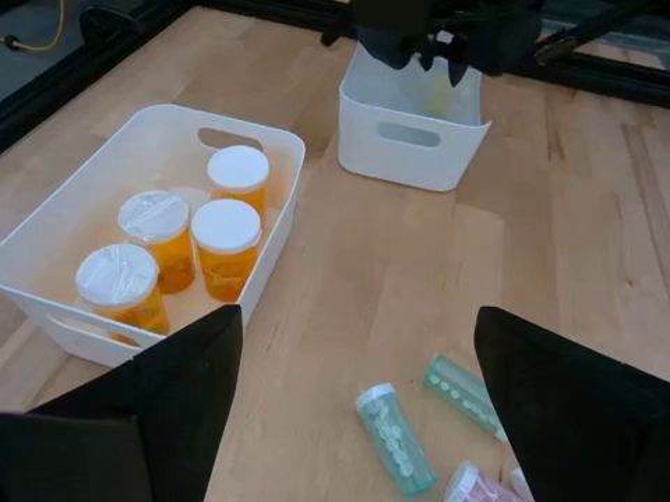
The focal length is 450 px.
Depth reading at the spot at (176,272)? -> Approx. 32.0 cm
The spot at (295,42) and the spot at (585,255): distance? -> Approx. 48.4 cm
farther from camera: the spot at (652,127) or the spot at (525,313)? -> The spot at (652,127)
How far away does the spot at (295,42) sit from the point where this was shot? -> Approx. 65.9 cm
If you measured straight from the spot at (243,407) to the spot at (525,313) with a ruler, what would you get? -> Approx. 23.6 cm
i need the depth for the spot at (585,255) -> Approx. 42.8 cm
